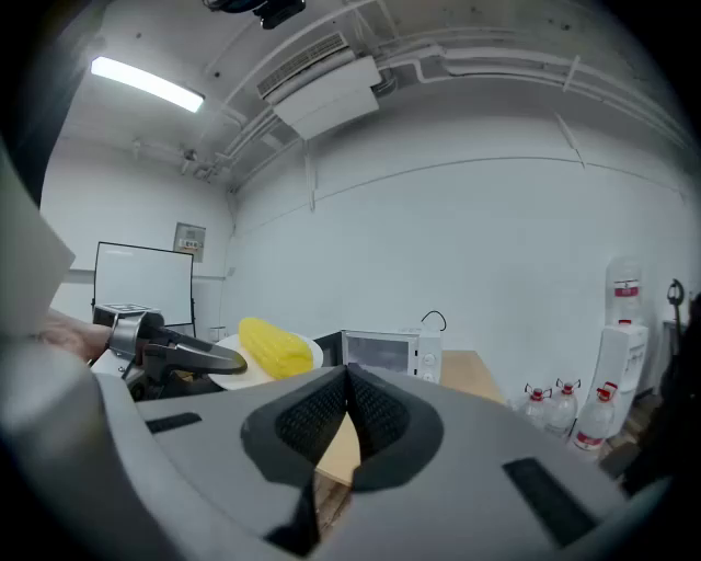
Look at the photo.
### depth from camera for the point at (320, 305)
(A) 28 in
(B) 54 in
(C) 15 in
B

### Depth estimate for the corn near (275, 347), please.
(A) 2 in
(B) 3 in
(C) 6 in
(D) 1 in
C

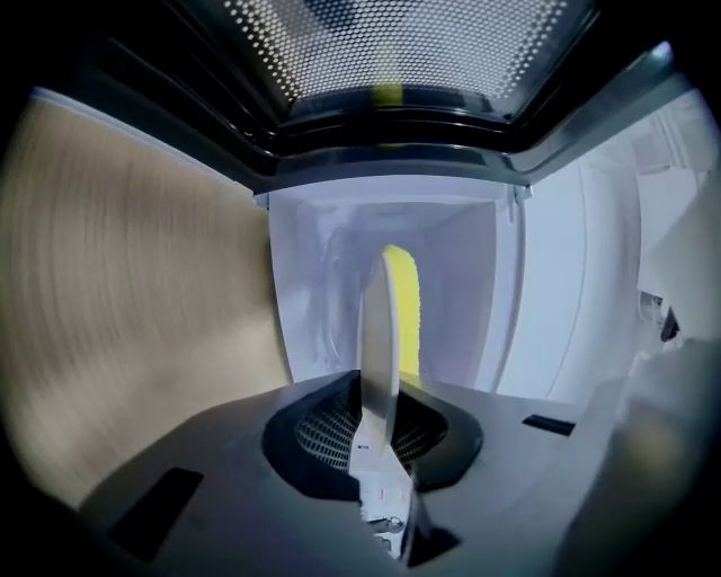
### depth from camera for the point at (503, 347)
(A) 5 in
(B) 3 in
A

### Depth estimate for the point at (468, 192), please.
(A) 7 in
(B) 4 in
B

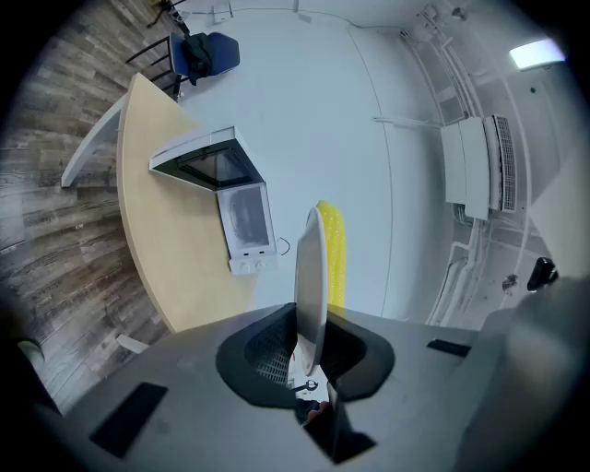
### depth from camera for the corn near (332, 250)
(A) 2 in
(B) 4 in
B

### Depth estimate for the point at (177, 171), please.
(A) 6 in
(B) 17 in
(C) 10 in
C

